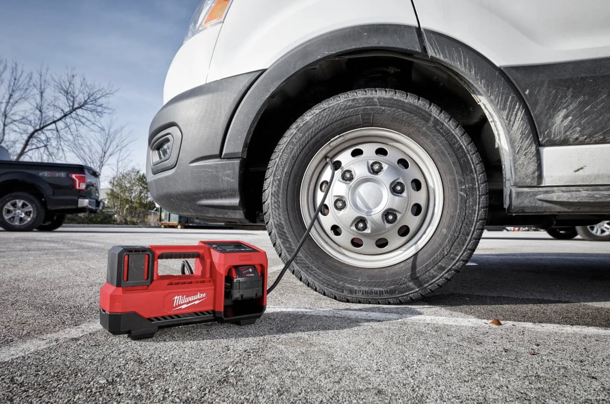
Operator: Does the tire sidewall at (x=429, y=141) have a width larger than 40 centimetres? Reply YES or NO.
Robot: YES
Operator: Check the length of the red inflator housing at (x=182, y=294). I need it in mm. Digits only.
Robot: 395
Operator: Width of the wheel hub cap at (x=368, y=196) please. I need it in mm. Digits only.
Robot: 112
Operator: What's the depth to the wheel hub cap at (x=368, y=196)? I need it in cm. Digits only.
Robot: 130.1
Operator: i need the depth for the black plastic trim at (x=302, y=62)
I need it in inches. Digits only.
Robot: 51.7
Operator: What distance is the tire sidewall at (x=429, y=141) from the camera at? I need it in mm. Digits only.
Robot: 1290
